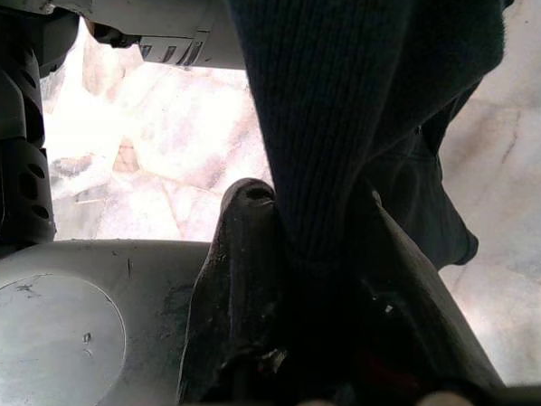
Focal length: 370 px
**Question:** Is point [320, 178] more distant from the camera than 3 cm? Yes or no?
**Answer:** Yes.

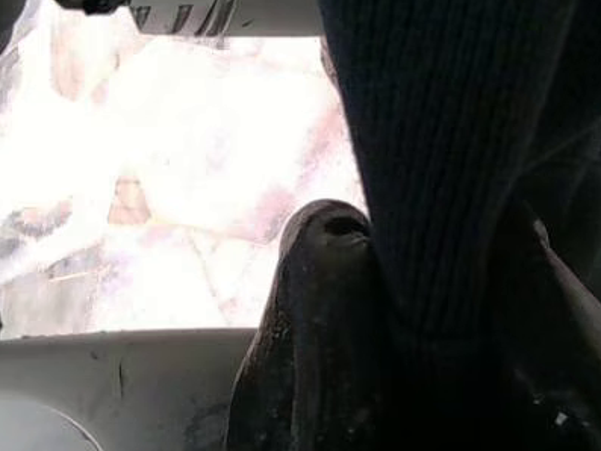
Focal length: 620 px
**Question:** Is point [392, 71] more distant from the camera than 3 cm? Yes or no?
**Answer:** Yes.

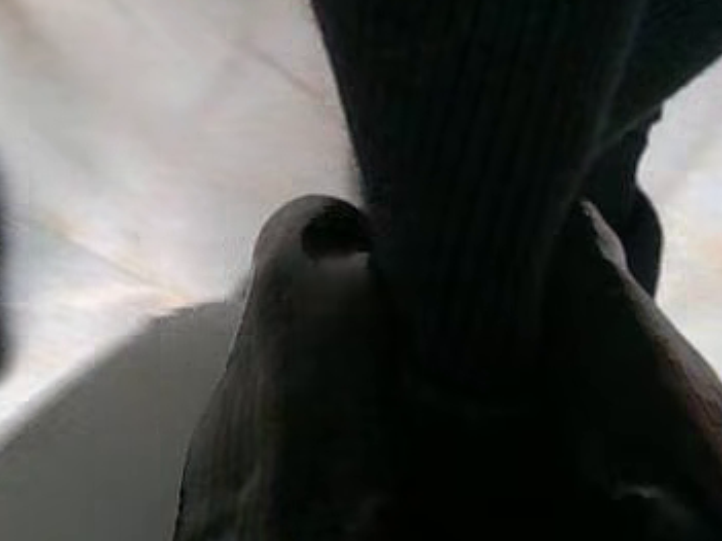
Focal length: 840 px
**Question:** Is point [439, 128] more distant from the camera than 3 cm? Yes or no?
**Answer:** Yes.

